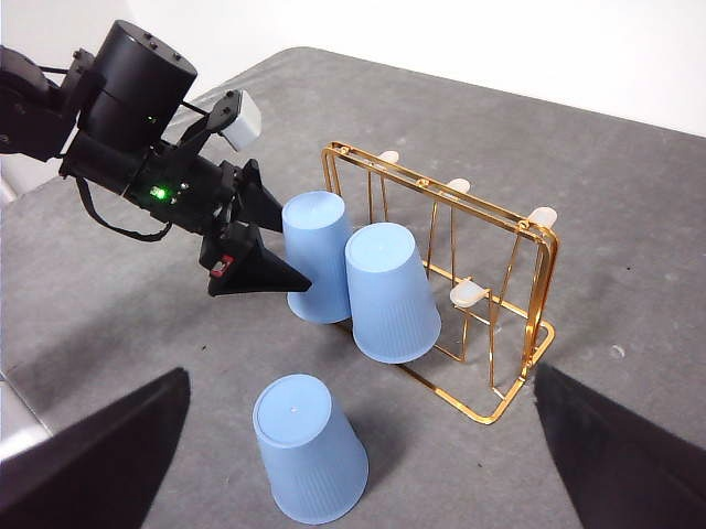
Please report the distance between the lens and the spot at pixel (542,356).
Approximately 47.0 cm.
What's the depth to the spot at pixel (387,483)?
Approximately 40.8 cm.
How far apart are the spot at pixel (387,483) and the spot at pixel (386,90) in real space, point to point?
Approximately 66.6 cm.
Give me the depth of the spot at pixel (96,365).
Approximately 53.0 cm.
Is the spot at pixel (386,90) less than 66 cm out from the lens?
Nope.
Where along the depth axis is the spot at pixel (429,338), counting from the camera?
Approximately 43.4 cm.
